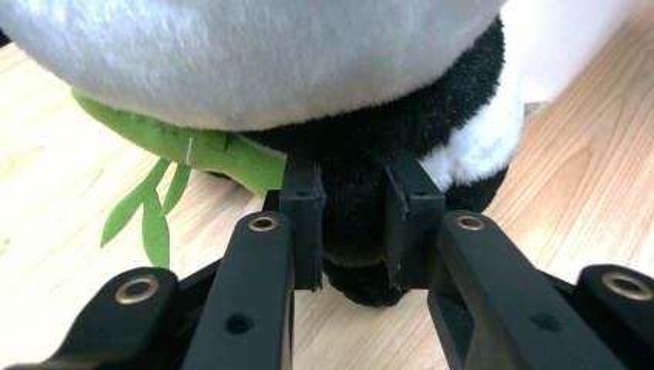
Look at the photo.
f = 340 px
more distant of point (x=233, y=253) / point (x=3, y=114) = point (x=3, y=114)
